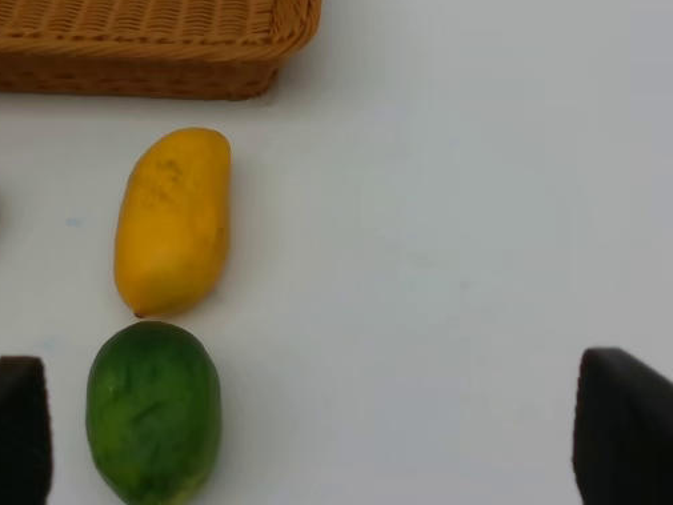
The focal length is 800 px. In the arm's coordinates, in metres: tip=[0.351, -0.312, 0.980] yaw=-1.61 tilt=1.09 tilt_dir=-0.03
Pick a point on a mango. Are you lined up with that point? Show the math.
Mango: pixel (172, 217)
Going straight down, the gripper lands: below the picture
Offset right in the picture ~ -0.067 m
Offset up in the picture ~ 0.197 m
Picture right, in the arm's axes = (cos(yaw), sin(yaw)) = (cos(-1.61), sin(-1.61)) = (-0.039, -0.999)
Picture up, in the arm's axes = (-sin(yaw), cos(yaw)) = (0.999, -0.039)
Move = offset right * picture right + offset up * picture up = -0.067 * (-0.039, -0.999) + 0.197 * (0.999, -0.039) = (0.199, 0.059) m
Goal = tip + move = (0.351, -0.312) + (0.199, 0.059) = (0.550, -0.253) m
Length of the move = sqrt(0.199**2 + 0.059**2) = 0.208 m
Lined up (within 0.02 m)? 0.208 >= 0.02, so no
